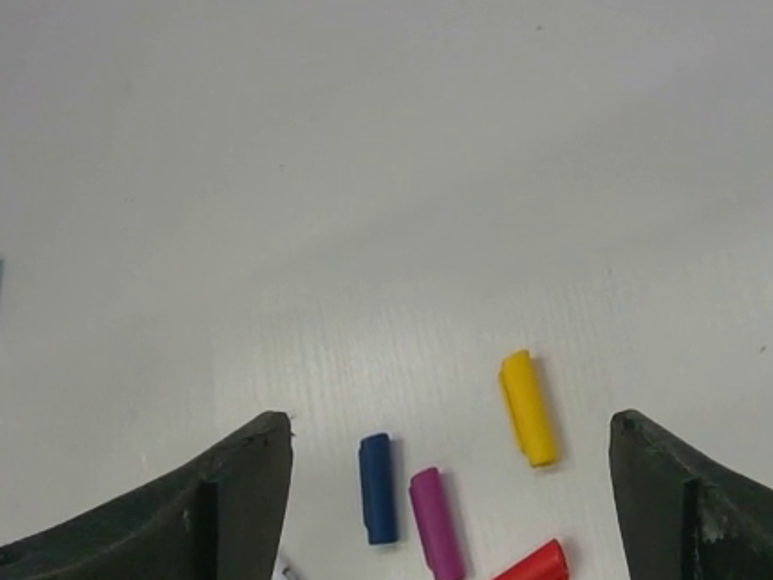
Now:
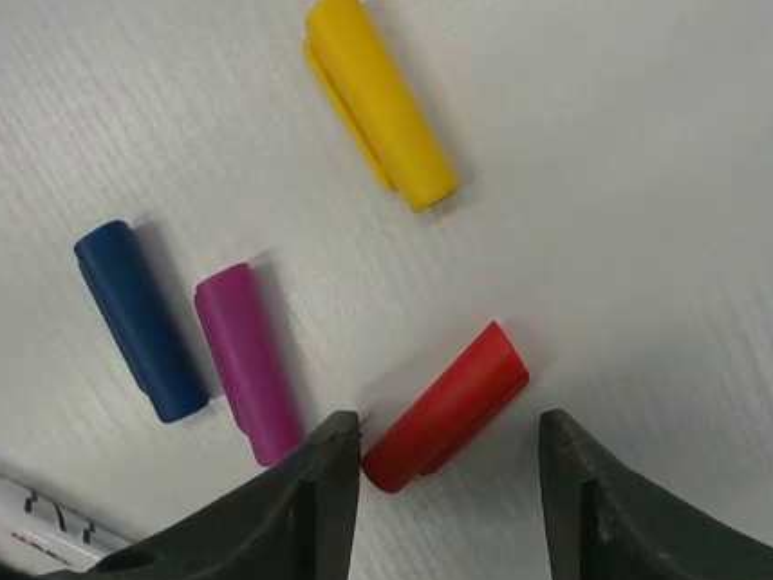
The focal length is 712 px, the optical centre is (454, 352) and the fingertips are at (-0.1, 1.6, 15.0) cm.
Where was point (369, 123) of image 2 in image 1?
[519, 417]
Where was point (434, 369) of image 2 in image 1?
[519, 559]
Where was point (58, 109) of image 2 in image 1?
[377, 375]
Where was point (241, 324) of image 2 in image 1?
[428, 501]
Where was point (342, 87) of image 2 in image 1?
[511, 397]
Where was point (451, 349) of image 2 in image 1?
[532, 550]
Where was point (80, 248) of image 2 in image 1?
[362, 442]
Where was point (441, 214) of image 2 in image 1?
[547, 473]
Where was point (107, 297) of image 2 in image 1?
[366, 469]
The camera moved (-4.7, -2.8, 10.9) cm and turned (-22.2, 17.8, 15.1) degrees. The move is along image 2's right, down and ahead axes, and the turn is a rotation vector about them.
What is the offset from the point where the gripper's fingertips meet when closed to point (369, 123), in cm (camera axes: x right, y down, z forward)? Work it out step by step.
In image 1: (519, 417)
Lens distortion: small
Corrected for the turn = (519, 417) rotated by (22.2, -17.8, -15.1) degrees = (270, 144)
Parallax in x = 270 - 369 = -99 px
Pixels from centre = 270 - 454 = -184 px
Depth = (focal length * move right - pixels from centre * move ahead) / parallax = (712 * (-4.7) - (-184) * 10.9) / (-99) = (-3346.4 - (-2005.6)) / (-99) = -1340.8 / (-99) = 13.5 cm
Right of the camera = (x - centre x) * depth / focal length = (369 - 454) * 13.5 / 712 = -1.6 cm
Down from the camera = (y - centre y) * depth / focal length = (123 - 352) * 13.5 / 712 = -4.3 cm
From the fingertips = (right, down, depth) - fingertips = (-1.6, -4.3, 13.5) - (-0.1, 1.6, 15.0) = (-1.5, -5.9, -1.5) cm
Is that point where the fingertips would close? no
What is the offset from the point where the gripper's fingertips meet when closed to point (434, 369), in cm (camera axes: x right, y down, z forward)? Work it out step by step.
In image 1: (519, 559)
Lens distortion: small
Corrected for the turn = (519, 559) rotated by (22.2, -17.8, -15.1) degrees = (311, 285)
Parallax in x = 311 - 434 = -123 px
Pixels from centre = 311 - 454 = -143 px
Depth = (focal length * move right - pixels from centre * move ahead) / parallax = (712 * (-4.7) - (-143) * 10.9) / (-123) = (-3346.4 - (-1558.7)) / (-123) = -1787.7 / (-123) = 14.5 cm
Right of the camera = (x - centre x) * depth / focal length = (434 - 454) * 14.5 / 712 = -0.4 cm
Down from the camera = (y - centre y) * depth / focal length = (369 - 352) * 14.5 / 712 = 0.3 cm
From the fingertips = (right, down, depth) - fingertips = (-0.4, 0.3, 14.5) - (-0.1, 1.6, 15.0) = (-0.3, -1.3, -0.5) cm
Is that point where the fingertips would close? maybe
